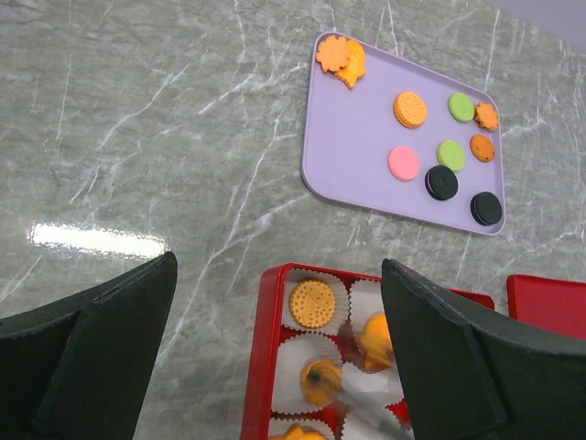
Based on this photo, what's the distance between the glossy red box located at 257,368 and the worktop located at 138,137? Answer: 9.5 inches
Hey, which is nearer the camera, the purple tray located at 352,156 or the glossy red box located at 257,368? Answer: The glossy red box
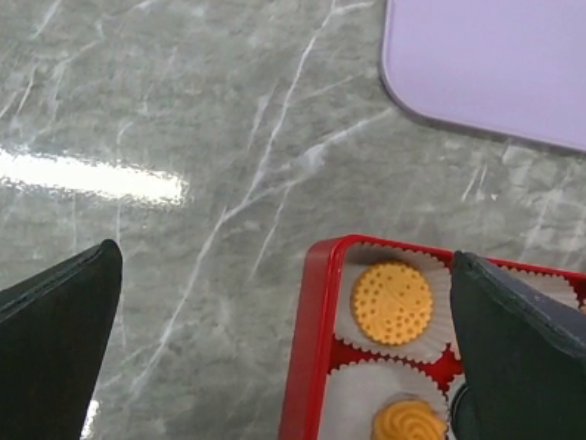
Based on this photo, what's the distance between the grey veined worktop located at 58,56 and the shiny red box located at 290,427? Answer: 9.3 inches
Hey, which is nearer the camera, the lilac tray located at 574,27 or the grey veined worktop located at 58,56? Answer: The grey veined worktop
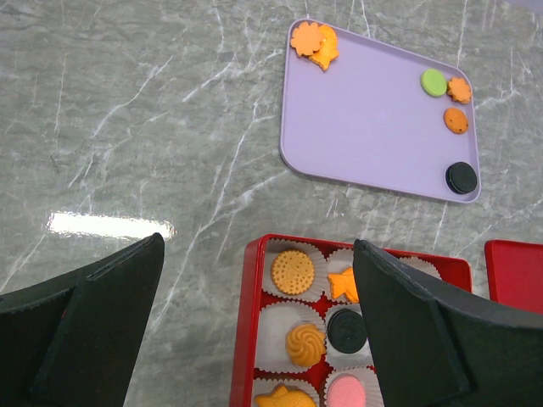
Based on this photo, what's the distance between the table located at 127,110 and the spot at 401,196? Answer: 13.8 inches
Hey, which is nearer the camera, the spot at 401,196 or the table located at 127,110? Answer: The table located at 127,110
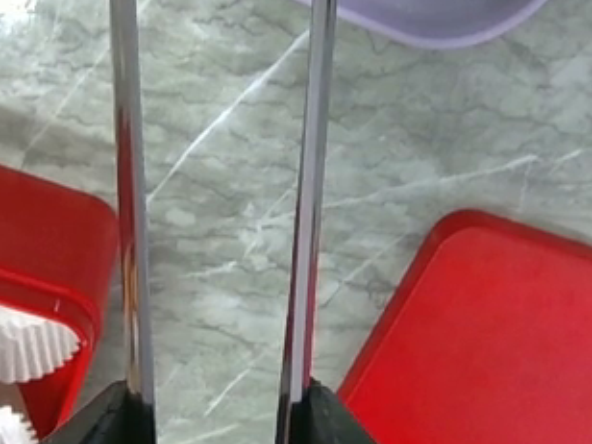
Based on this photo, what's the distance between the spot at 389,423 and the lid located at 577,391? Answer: 3.1 inches
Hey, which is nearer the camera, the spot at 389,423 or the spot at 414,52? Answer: The spot at 414,52
